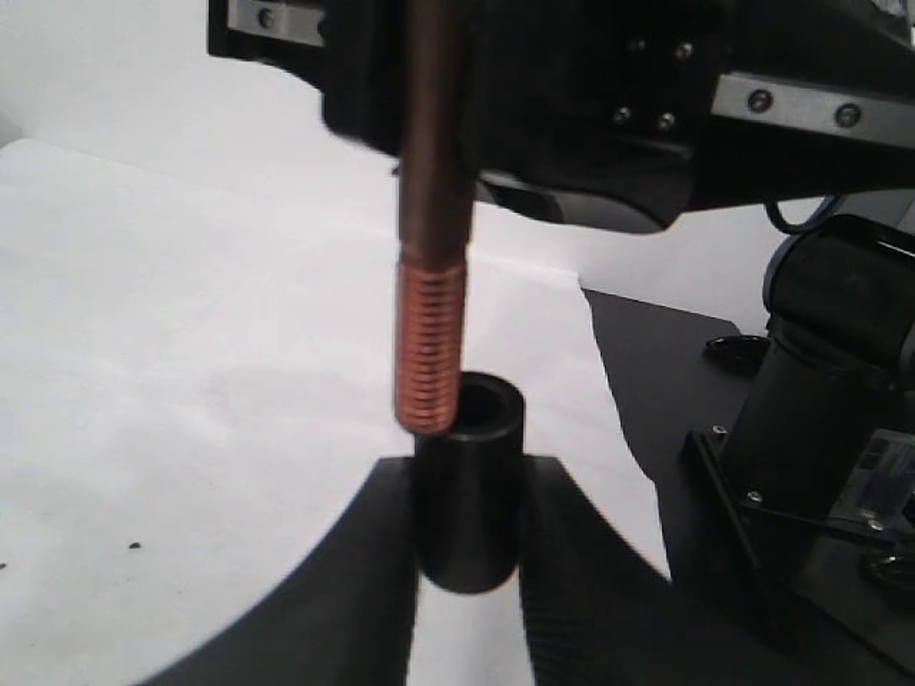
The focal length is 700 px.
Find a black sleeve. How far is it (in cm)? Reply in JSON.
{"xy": [468, 472], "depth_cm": 10.4}
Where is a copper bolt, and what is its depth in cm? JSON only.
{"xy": [429, 256], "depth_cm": 8.5}
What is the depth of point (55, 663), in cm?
23.2
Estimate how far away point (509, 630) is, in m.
0.286
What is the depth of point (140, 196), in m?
0.642
